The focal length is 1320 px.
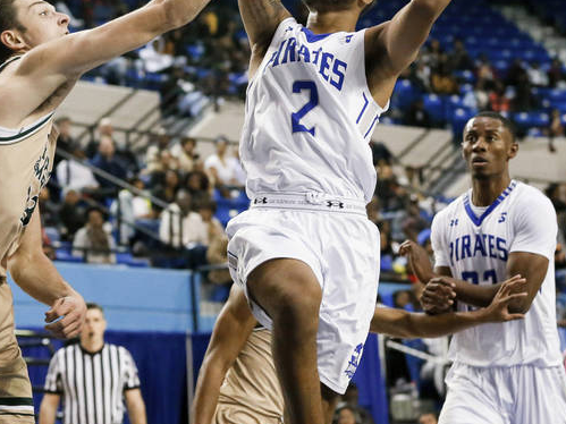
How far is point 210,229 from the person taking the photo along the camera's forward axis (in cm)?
1495

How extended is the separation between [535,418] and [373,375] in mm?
6639

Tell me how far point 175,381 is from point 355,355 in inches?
296

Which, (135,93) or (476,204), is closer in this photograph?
(476,204)

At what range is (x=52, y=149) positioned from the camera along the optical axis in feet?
16.6

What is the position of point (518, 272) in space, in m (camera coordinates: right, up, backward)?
(1.09, -0.28, -6.12)

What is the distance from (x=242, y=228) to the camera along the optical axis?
4629mm

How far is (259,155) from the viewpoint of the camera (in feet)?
15.7

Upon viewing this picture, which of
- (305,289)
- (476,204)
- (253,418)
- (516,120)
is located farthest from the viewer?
(516,120)

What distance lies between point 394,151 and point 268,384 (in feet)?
61.9

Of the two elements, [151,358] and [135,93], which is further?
[135,93]

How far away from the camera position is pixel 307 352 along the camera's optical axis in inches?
172

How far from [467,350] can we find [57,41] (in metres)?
2.81

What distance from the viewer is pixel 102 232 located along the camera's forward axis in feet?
48.4

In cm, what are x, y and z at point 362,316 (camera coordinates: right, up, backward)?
(28, -37, -469)

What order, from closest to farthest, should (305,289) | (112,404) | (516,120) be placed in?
1. (305,289)
2. (112,404)
3. (516,120)

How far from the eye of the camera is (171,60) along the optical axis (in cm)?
2335

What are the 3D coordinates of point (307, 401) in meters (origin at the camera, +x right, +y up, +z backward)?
(0.08, -0.62, -4.36)

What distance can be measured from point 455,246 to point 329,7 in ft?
6.31

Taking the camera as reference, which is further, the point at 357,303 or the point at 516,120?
the point at 516,120

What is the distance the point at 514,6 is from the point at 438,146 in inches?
360

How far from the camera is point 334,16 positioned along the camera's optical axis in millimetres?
5036

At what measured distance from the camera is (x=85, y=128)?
68.1 ft
